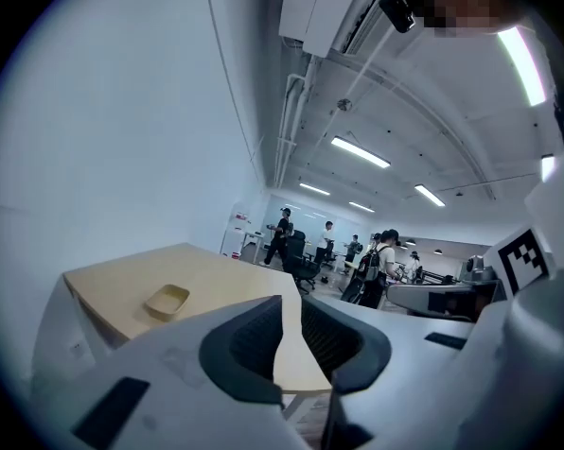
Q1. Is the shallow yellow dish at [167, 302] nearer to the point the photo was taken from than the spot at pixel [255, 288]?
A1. yep

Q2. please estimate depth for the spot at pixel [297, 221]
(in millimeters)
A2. 4656mm

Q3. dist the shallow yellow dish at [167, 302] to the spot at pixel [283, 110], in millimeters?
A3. 2324mm

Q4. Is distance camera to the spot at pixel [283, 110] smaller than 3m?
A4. yep

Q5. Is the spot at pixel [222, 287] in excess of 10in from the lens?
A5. yep

